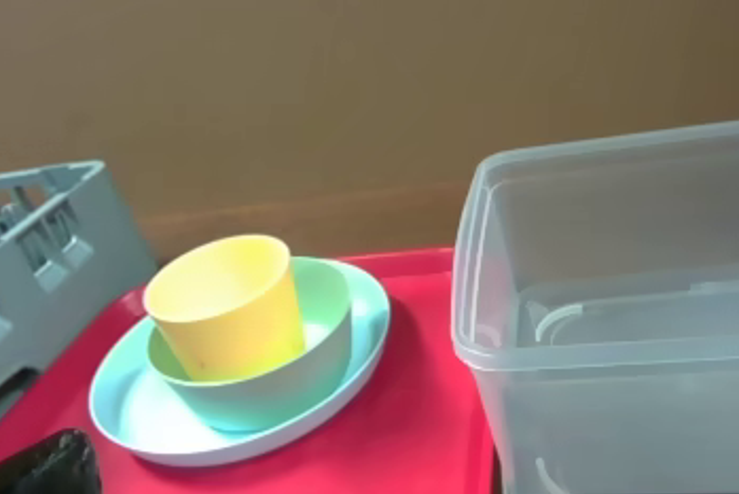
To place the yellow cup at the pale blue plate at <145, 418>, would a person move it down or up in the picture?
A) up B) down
B
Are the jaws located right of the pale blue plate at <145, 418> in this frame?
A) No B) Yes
B
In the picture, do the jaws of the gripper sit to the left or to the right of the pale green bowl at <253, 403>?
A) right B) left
A
